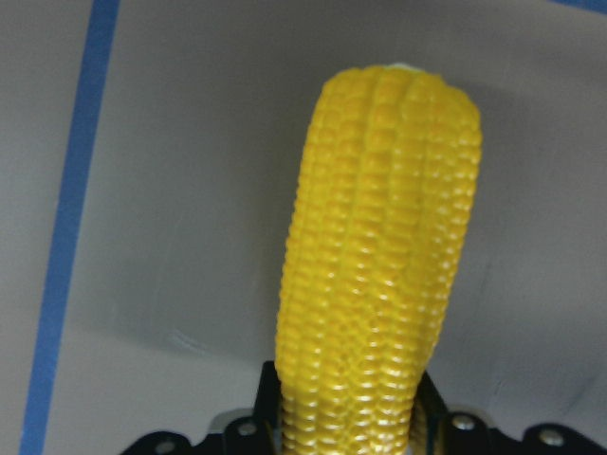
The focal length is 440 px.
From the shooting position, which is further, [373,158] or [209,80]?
[209,80]

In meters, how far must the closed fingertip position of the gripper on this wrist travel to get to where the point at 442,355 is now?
0.04

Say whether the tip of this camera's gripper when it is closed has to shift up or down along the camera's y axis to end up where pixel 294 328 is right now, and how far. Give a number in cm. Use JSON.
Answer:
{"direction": "up", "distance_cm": 2.8}

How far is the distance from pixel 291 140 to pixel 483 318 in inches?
3.91

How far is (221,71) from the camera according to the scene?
0.523 feet

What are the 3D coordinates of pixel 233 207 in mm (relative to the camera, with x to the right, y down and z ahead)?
(-28, -7, 165)

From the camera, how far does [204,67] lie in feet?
0.52

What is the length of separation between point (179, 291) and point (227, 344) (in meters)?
0.03

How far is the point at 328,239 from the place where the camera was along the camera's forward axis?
126 millimetres

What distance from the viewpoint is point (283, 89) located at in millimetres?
160

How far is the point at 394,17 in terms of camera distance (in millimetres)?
157

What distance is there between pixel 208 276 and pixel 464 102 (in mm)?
108

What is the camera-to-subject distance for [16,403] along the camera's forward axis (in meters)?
0.17

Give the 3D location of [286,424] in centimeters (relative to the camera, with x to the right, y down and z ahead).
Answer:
(-0.6, 6.0, 13.3)

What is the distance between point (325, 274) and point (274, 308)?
1.93 inches

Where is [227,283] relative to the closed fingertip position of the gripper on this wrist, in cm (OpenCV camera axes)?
(-4.3, -3.7, 0.7)

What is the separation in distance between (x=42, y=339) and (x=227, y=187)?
9.5cm

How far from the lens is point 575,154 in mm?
161

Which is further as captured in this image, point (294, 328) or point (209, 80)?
point (209, 80)

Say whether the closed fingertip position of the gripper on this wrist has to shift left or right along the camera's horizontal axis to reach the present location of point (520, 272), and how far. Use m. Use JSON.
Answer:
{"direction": "right", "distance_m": 0.068}

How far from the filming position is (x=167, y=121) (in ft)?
0.53

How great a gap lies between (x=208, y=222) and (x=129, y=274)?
37 millimetres

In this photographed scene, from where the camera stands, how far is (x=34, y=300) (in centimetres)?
17.0

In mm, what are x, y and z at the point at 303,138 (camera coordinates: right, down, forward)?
(-2, -32, 162)
